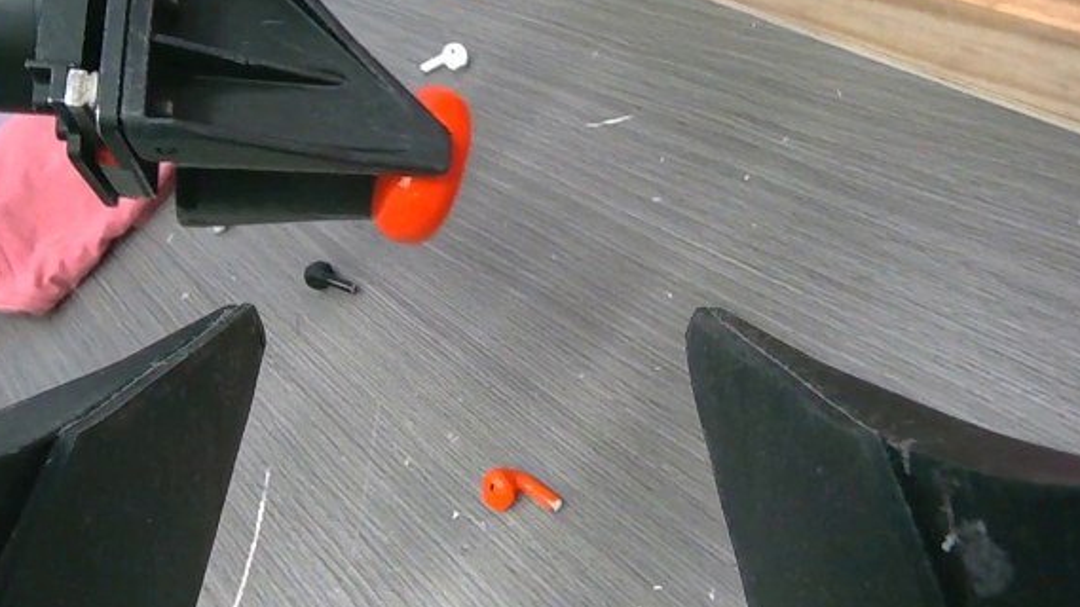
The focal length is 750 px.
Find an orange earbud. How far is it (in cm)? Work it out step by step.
Pixel: (502, 482)
Edges: (483, 489), (549, 489)
Size in pixels = 549 - 483 = 66 px
Physical size ≈ 2.7 cm
Depth = focal length · physical size / size in pixels = 750 · 2.7 / 66 = 30.7 cm
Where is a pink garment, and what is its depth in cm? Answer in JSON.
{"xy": [21, 230], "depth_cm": 50.3}
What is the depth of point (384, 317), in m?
0.379
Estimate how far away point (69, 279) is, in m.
0.480
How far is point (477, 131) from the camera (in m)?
0.432
